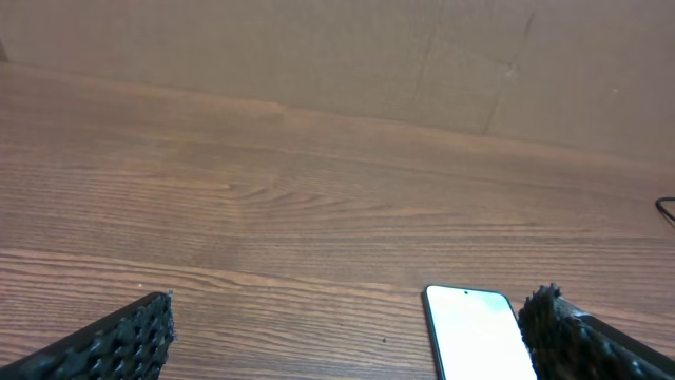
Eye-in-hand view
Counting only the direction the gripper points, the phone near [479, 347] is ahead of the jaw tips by 107 mm.
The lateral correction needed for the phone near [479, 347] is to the right.
